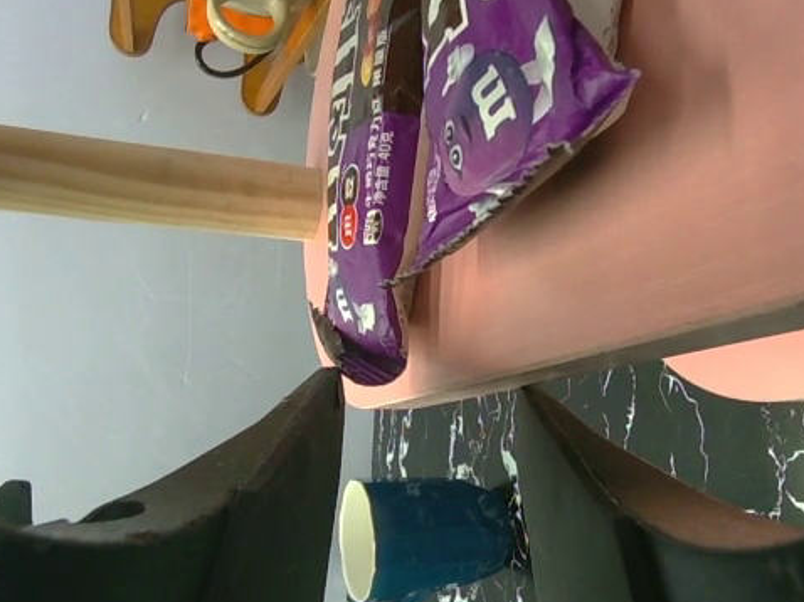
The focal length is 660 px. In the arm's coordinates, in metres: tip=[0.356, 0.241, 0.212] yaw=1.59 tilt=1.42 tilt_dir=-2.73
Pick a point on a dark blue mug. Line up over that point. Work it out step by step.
Dark blue mug: at (424, 535)
Spot straight below the gripper: (427, 397)
Error right in the image ≈ -0.295 m
Error up in the image ≈ -0.044 m
Image right, in the arm's axes = (cos(yaw), sin(yaw)) = (cos(1.59), sin(1.59)) = (-0.019, 1.000)
Image up, in the arm's axes = (-sin(yaw), cos(yaw)) = (-1.000, -0.019)
Move = error right × image right + error up × image up = -0.295 × (-0.019, 1.000) + (-0.044) × (-1.000, -0.019) = (0.050, -0.294) m
Goal = tip + move = (0.356, 0.241) + (0.050, -0.294) = (0.406, -0.053) m
Length of the move = √(0.050² + (-0.294)²) = 0.298 m
Lined up already (within 0.02 m)? 0.298 ≥ 0.02, so no
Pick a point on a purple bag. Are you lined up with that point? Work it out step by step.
Purple bag: at (520, 84)
Spot straight below the gripper: (427, 397)
Error right in the image ≈ 0.069 m
Error up in the image ≈ 0.034 m
Image right, in the arm's axes = (cos(yaw), sin(yaw)) = (cos(1.59), sin(1.59)) = (-0.019, 1.000)
Image up, in the arm's axes = (-sin(yaw), cos(yaw)) = (-1.000, -0.019)
Move = error right × image right + error up × image up = 0.069 × (-0.019, 1.000) + 0.034 × (-1.000, -0.019) = (-0.035, 0.068) m
Goal = tip + move = (0.356, 0.241) + (-0.035, 0.068) = (0.321, 0.309) m
Length of the move = √((-0.035)² + 0.068²) = 0.076 m
Lined up (within 0.02 m)? 0.076 ≥ 0.02, so no
